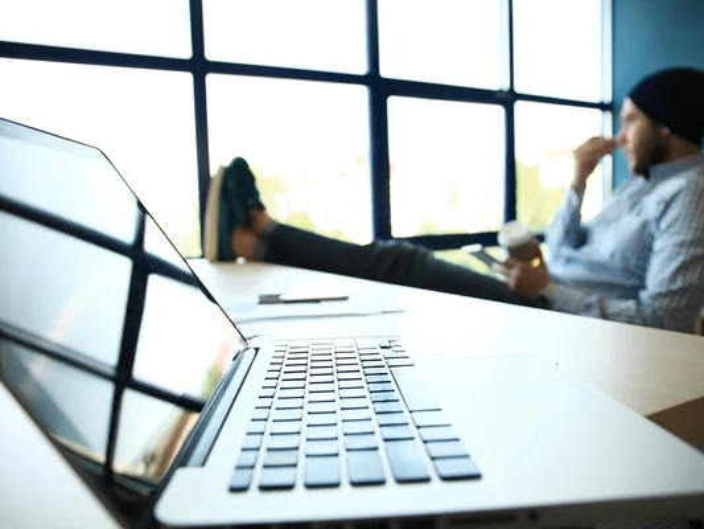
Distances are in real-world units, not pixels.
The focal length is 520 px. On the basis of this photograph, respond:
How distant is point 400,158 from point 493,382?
2.21m

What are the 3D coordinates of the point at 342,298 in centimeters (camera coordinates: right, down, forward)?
(-1, 5, 77)

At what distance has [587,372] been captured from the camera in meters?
0.37

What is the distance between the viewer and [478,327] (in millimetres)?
542

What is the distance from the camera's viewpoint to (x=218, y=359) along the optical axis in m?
0.39

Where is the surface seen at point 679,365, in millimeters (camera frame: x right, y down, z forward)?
(239, 74, 377)

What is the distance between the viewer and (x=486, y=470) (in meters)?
0.21

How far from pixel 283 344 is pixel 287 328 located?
9 centimetres

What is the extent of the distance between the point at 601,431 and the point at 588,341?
24cm

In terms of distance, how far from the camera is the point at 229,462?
0.74 ft

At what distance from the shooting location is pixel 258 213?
1.50 metres

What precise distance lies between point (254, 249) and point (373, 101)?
121cm

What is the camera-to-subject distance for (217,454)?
233 millimetres

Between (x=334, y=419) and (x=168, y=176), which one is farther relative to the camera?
(x=168, y=176)

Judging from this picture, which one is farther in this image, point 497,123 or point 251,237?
point 497,123

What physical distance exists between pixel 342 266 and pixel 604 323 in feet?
2.78

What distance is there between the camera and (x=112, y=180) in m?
0.46

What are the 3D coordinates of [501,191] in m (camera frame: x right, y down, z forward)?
(0.81, -0.40, 2.80)

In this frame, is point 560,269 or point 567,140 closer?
point 560,269

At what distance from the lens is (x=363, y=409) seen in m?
0.28

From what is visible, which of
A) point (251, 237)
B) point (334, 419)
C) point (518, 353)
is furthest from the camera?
point (251, 237)

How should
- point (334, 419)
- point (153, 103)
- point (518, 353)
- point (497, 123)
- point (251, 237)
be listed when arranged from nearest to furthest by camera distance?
point (334, 419), point (518, 353), point (251, 237), point (153, 103), point (497, 123)

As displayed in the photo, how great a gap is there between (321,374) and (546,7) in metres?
3.12
